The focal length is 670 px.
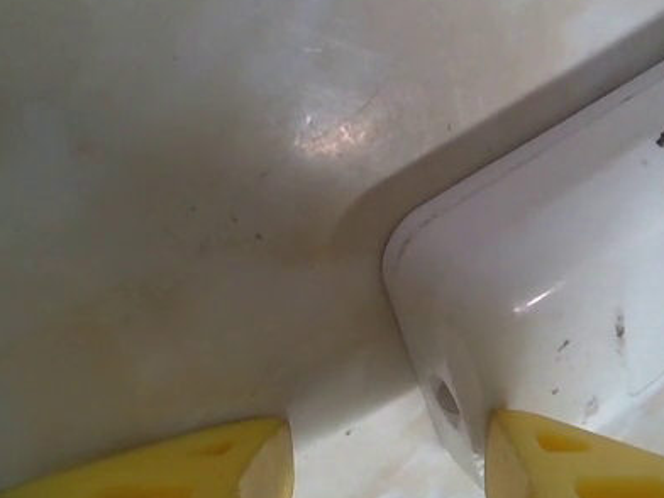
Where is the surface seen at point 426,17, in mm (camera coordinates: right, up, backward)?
(11, 27, -75)

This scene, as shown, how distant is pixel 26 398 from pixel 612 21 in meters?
0.088

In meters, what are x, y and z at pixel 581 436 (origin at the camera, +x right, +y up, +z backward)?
(0.030, -0.023, -0.081)

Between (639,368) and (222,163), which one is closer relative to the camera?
(222,163)

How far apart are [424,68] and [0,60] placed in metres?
0.045

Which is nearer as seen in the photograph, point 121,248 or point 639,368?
point 121,248

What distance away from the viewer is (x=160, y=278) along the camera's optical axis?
0.244ft

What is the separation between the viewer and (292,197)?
0.078m

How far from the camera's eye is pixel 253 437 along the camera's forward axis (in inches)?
3.27

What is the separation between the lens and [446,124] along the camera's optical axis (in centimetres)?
8.4

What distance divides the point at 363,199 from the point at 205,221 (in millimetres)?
20

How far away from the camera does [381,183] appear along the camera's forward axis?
83mm

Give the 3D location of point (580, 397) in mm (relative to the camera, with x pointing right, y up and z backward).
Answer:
(35, -21, -94)

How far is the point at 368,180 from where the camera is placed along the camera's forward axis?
0.269ft

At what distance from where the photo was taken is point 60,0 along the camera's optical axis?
0.189 feet

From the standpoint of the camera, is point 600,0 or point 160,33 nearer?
point 160,33

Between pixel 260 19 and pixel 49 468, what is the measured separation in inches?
2.15

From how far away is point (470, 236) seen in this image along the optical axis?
0.080m

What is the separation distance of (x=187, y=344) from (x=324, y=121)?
1.20 inches

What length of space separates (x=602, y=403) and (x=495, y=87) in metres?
0.050

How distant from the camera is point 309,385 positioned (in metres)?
0.092
